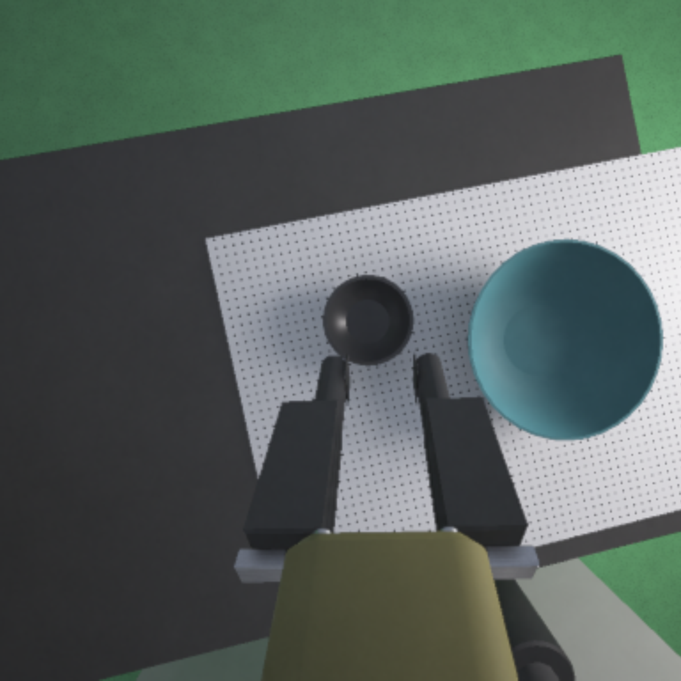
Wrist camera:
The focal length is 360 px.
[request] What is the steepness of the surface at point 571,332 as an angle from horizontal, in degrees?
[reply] Roughly 5 degrees
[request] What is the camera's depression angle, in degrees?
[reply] Roughly 88 degrees
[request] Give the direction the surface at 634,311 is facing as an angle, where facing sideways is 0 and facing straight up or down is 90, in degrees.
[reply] Roughly 27 degrees
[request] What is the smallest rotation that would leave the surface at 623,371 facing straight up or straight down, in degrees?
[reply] Roughly 56 degrees
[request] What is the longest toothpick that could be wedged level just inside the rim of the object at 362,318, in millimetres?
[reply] Roughly 82 mm
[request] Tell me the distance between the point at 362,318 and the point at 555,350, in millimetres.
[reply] Roughly 214 mm
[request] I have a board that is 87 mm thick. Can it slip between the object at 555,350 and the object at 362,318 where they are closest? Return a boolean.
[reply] False
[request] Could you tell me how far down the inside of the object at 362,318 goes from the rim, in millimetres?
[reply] Roughly 25 mm
